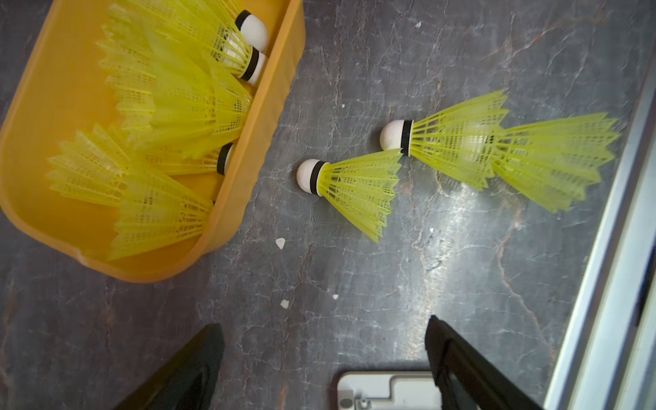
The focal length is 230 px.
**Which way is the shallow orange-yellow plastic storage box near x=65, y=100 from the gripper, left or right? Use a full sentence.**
Aligning the TCP with the shallow orange-yellow plastic storage box requires a shift to the left.

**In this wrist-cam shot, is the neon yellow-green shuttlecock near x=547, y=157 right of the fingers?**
Yes.

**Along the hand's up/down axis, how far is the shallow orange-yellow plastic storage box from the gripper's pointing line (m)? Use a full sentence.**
Seen from the wrist camera, the shallow orange-yellow plastic storage box sits off the gripper axis vertically, at 0.075 m up.

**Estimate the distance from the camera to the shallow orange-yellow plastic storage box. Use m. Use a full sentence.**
The shallow orange-yellow plastic storage box has a depth from the camera of 0.174 m.

